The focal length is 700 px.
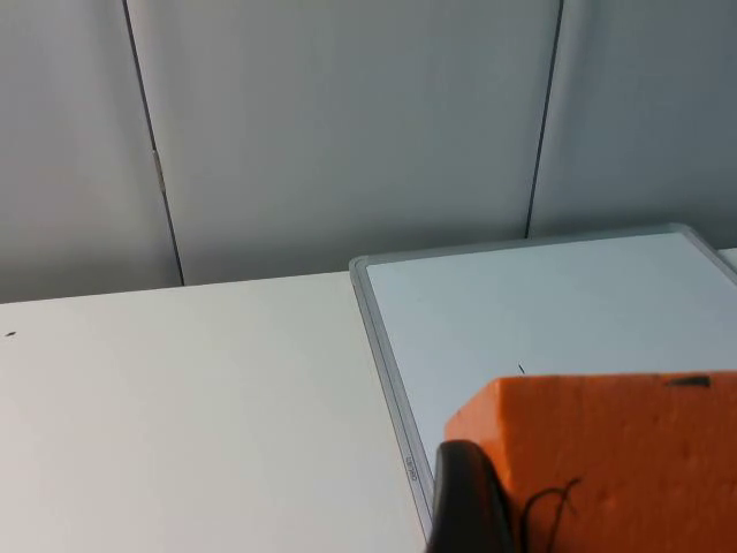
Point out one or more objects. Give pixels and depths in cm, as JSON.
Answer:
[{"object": "grey partition wall", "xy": [344, 128], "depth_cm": 72.8}, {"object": "orange cube", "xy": [610, 461], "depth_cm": 10.2}]

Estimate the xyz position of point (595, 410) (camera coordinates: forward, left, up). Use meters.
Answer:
(0.106, -0.033, -0.018)

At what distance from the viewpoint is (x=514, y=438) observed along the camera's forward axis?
10.3cm

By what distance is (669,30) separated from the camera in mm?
700

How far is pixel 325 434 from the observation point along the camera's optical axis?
57.7cm

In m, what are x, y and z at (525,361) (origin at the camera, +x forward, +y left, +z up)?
(0.633, -0.137, -0.064)

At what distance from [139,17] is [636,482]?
64.9cm

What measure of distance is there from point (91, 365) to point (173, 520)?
0.670 ft

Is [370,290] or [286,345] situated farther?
[370,290]

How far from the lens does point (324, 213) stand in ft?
2.584

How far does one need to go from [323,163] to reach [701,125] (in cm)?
41.1

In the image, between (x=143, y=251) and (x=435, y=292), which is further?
(x=143, y=251)

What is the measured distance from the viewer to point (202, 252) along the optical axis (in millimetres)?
800

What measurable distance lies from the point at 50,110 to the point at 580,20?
0.514m

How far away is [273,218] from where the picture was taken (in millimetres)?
783

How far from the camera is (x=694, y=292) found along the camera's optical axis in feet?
2.352

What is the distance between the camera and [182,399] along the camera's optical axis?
61.5 cm

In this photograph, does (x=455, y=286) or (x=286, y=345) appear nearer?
(x=286, y=345)
